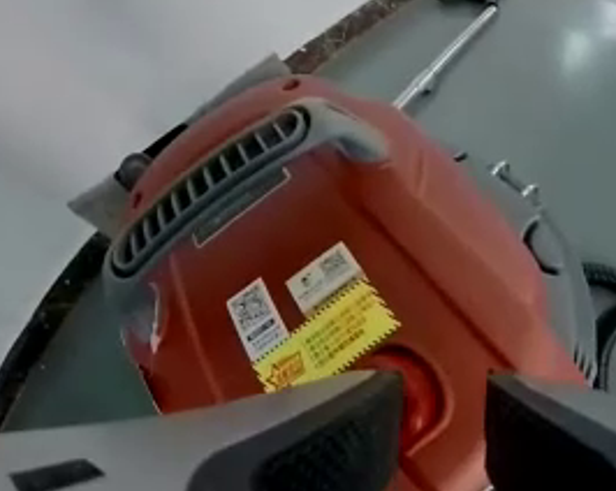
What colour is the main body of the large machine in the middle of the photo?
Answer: The machine's main body is red.
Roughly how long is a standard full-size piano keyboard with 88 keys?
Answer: About 1.2 metres
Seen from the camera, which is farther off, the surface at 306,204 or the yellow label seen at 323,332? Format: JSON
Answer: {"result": "surface at 306,204"}
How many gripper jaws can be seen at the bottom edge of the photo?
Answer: Two
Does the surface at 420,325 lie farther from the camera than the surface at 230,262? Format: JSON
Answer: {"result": false}
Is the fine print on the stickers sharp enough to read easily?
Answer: No, it's too blurry
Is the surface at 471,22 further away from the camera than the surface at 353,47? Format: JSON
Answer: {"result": false}
